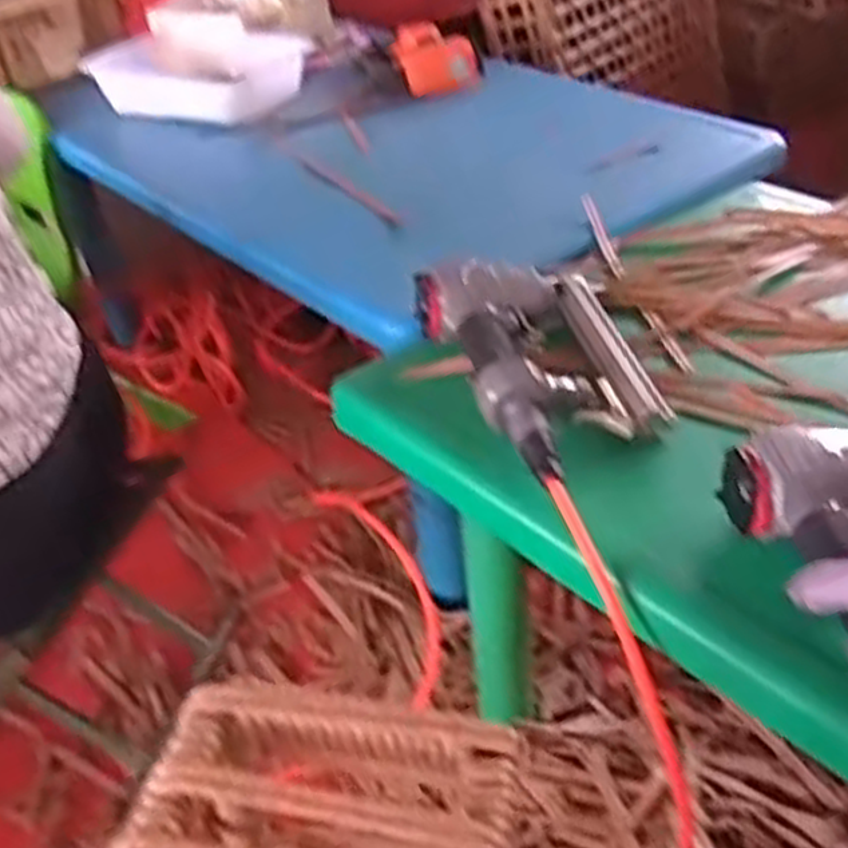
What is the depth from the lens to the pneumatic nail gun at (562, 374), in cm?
81.8
